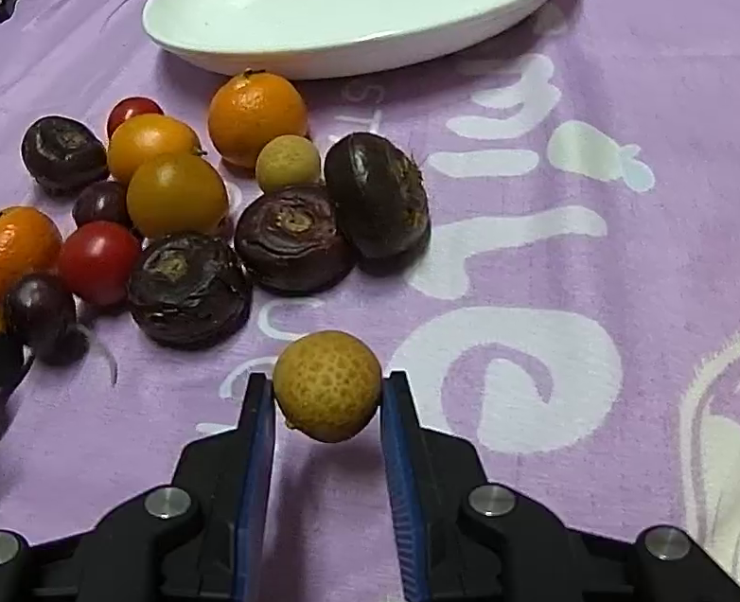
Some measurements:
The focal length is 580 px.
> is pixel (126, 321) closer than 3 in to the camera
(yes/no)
No
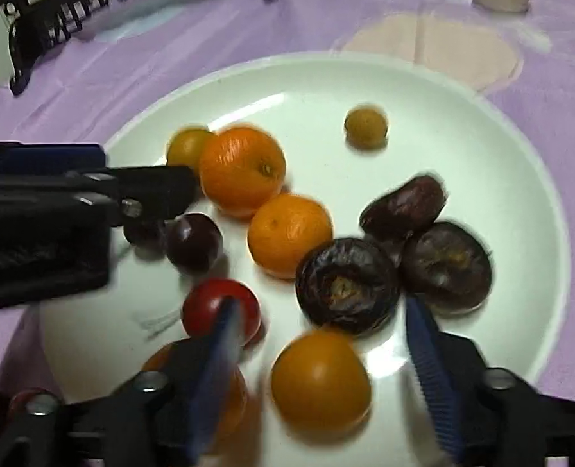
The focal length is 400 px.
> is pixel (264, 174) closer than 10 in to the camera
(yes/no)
Yes
